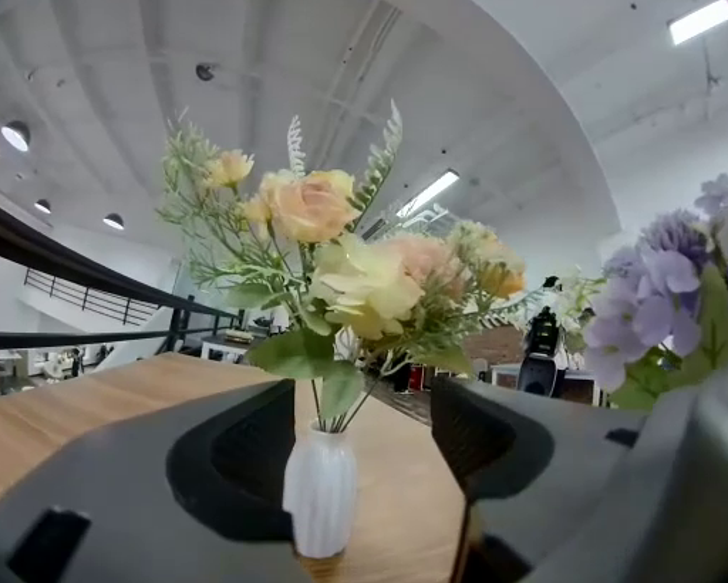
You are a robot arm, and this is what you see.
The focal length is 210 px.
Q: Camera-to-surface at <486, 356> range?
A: 3.34 m
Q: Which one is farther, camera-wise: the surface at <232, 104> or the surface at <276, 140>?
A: The surface at <276, 140>
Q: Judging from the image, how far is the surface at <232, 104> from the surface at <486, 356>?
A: 5.53 m
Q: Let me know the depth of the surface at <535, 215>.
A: 2.72 m
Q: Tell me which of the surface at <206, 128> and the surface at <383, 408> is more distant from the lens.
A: The surface at <206, 128>
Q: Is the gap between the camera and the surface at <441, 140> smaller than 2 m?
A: No
